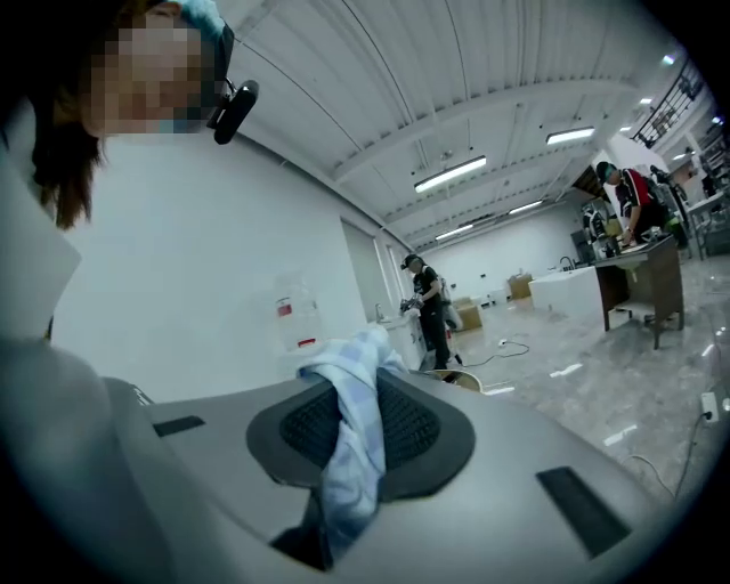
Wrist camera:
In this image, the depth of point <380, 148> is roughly 1.75 m.
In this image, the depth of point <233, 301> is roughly 0.86 m.
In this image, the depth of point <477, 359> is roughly 1.83 m.
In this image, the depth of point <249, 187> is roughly 1.14 m.
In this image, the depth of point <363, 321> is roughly 2.04 m.
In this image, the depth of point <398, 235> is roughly 4.60 m.
